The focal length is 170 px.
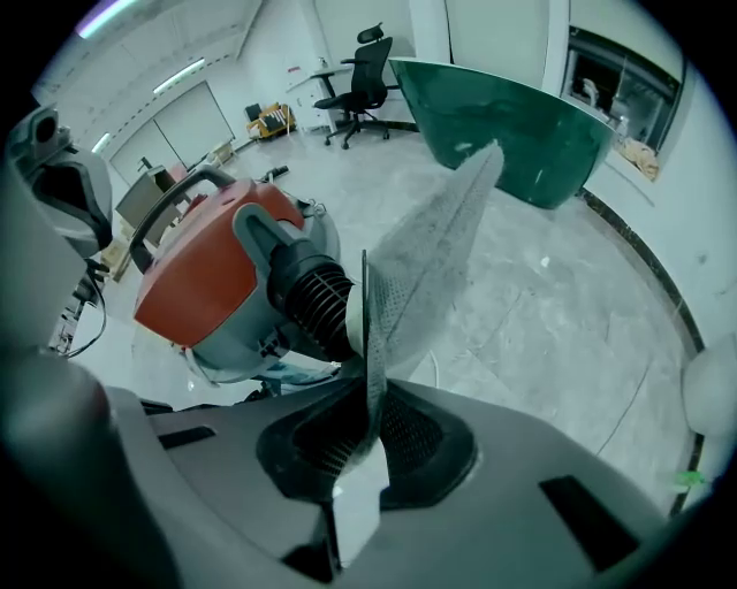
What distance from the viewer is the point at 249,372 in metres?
0.165

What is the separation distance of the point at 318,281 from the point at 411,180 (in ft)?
3.303

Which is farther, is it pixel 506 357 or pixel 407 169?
pixel 407 169

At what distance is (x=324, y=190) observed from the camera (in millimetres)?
944

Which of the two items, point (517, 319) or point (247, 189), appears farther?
point (517, 319)

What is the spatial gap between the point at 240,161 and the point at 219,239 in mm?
4014

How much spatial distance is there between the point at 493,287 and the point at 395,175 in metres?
0.826

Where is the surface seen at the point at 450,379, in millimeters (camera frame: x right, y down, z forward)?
(211, 215, 400)

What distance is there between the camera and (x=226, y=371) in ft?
0.528

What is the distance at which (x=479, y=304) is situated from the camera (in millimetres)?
475

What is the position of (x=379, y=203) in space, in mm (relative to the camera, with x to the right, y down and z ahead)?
(50, -447, 782)

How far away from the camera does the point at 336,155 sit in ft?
4.034

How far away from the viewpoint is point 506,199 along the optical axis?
26.61 inches

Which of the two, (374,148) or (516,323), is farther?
(374,148)

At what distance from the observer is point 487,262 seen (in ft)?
1.754

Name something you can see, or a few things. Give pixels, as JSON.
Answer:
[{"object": "red vacuum cleaner", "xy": [197, 269]}, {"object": "grey dust bag", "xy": [432, 247]}]

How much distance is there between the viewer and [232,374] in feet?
0.533

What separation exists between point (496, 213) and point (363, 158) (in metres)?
1.017
